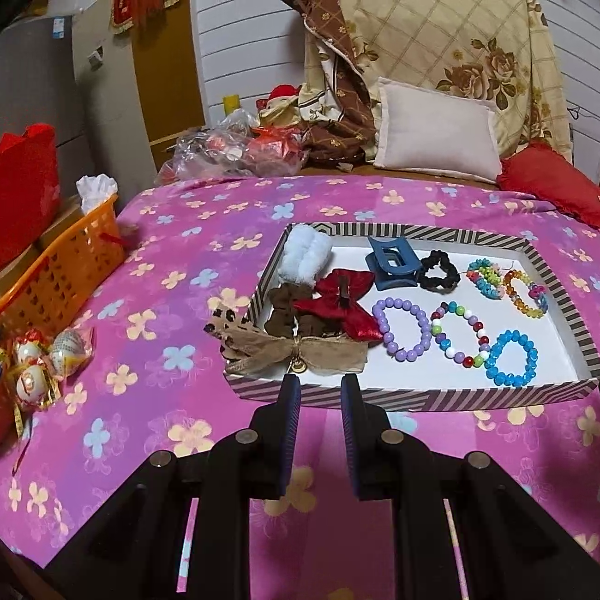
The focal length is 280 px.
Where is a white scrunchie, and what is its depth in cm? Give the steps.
Position in the image: (303, 260)
Edges: (283, 250), (327, 265)
Size in pixels = sqrt((327 - 283)^2 + (265 - 250)^2) = 46 px
Real size ≈ 5.0 cm
Distance from the camera = focal length * real size / size in pixels = 280 * 5.0 / 46 = 30.4 cm
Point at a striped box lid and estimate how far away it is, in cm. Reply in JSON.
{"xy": [416, 400], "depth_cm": 18.5}
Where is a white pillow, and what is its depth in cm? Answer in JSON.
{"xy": [436, 129], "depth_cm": 68.4}
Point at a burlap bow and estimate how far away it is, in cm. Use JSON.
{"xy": [296, 356], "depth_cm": 22.1}
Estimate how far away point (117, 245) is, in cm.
38.6
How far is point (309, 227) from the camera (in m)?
0.317
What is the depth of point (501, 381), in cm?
20.3
